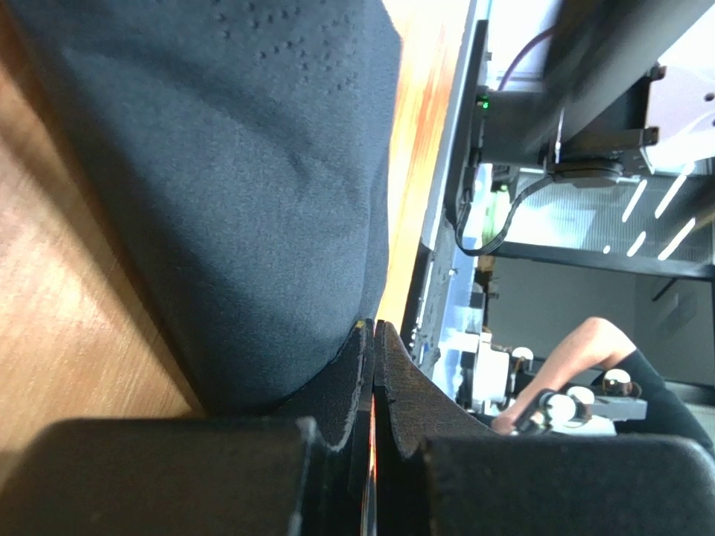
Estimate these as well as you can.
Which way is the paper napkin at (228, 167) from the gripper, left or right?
left
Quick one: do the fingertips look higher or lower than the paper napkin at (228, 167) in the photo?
lower
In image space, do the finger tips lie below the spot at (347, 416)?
no
